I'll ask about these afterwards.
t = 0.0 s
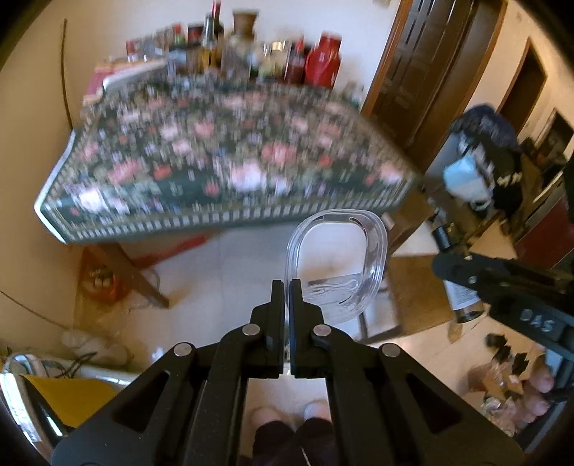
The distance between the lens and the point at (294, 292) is 4.3 in.
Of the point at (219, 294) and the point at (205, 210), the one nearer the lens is the point at (205, 210).
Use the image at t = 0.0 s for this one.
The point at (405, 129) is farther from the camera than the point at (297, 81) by 39.5 in.
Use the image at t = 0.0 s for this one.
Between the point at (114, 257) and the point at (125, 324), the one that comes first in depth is the point at (114, 257).
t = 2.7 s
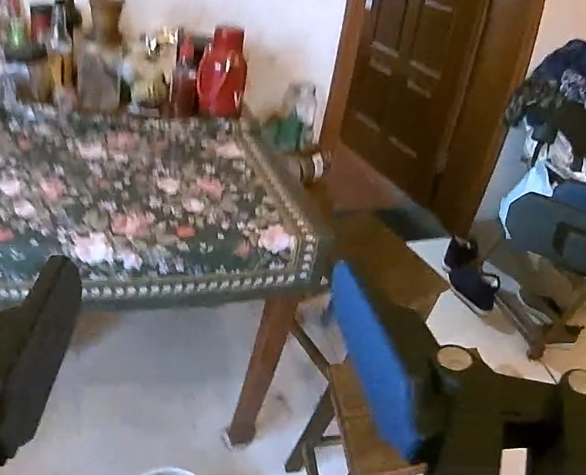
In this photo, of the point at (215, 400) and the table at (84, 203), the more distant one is the point at (215, 400).
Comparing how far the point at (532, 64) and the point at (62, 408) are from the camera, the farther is the point at (532, 64).
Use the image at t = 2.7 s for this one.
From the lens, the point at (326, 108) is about 57.3 in away.
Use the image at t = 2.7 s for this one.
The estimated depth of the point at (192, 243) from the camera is 25.2 in.
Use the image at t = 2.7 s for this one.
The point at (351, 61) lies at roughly 54.2 in from the camera.
